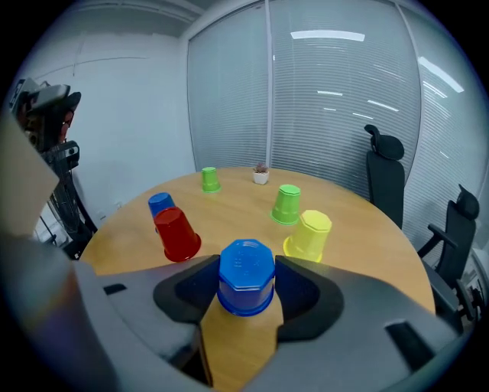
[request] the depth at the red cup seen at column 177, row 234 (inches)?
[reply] 6.1 inches.
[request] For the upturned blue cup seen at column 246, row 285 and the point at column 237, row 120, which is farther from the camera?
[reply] The point at column 237, row 120.
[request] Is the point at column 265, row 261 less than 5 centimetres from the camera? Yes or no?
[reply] No.
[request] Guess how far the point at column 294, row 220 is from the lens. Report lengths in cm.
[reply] 25.5 centimetres.
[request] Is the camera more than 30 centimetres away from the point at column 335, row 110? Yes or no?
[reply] Yes.
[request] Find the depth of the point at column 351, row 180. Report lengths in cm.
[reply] 62.1 centimetres.
